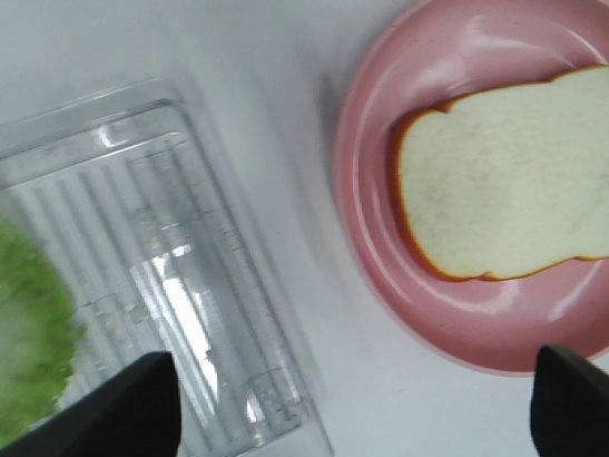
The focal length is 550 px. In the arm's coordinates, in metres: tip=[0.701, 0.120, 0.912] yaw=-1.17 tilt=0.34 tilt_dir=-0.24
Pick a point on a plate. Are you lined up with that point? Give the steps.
Plate: at (449, 49)
Going straight down, the gripper lands at: (278, 269)
Error right in the image: about 0.091 m
Error up in the image: about 0.121 m
Image right, in the arm's axes = (cos(yaw), sin(yaw)) = (cos(-1.17), sin(-1.17)) = (0.390, -0.921)
Image up, in the arm's axes = (-sin(yaw), cos(yaw)) = (0.921, 0.390)
Move = error right * image right + error up * image up = 0.091 * (0.390, -0.921) + 0.121 * (0.921, 0.390) = (0.147, -0.037) m
Goal = tip + move = (0.701, 0.120) + (0.147, -0.037) = (0.848, 0.083) m
Distance to move = sqrt(0.147^2 + (-0.037)^2) = 0.152 m
Lined up (within 0.02 m)? 0.152 >= 0.02, so no
